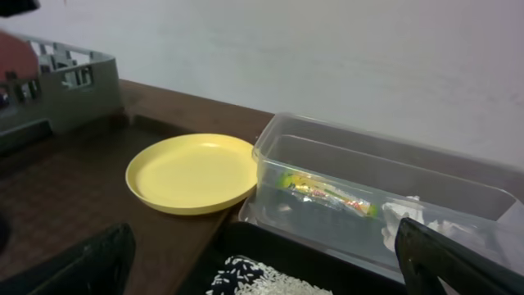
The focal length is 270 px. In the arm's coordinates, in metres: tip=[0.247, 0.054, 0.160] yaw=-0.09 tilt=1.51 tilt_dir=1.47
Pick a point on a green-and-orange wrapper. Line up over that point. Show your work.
Green-and-orange wrapper: at (328, 190)
Where the gripper would land: below the image
Gap right in the image ≈ 0.102 m
Gap up in the image ≈ 0.210 m
Image right, in the arm's axes = (cos(yaw), sin(yaw)) = (cos(-0.09), sin(-0.09)) = (0.996, -0.090)
Image up, in the arm's axes = (-sin(yaw), cos(yaw)) = (0.090, 0.996)
Move = gap right × image right + gap up × image up = 0.102 × (0.996, -0.090) + 0.210 × (0.090, 0.996) = (0.120, 0.200) m
Goal = tip + move = (0.247, 0.054) + (0.120, 0.200) = (0.367, 0.254) m
Length of the move = √(0.120² + 0.200²) = 0.233 m
Lined up before the move (within 0.02 m)? 0.233 ≥ 0.02, so no
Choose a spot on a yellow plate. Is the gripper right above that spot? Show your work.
Yellow plate: at (195, 174)
Where the gripper would land: below the image
Gap right in the image ≈ -0.080 m
Gap up in the image ≈ 0.255 m
Image right, in the arm's axes = (cos(yaw), sin(yaw)) = (cos(-0.09), sin(-0.09)) = (0.996, -0.090)
Image up, in the arm's axes = (-sin(yaw), cos(yaw)) = (0.090, 0.996)
Move = gap right × image right + gap up × image up = -0.080 × (0.996, -0.090) + 0.255 × (0.090, 0.996) = (-0.057, 0.261) m
Goal = tip + move = (0.247, 0.054) + (-0.057, 0.261) = (0.190, 0.315) m
Length of the move = √((-0.057)² + 0.261²) = 0.267 m
Lined up (within 0.02 m)? 0.267 ≥ 0.02, so no
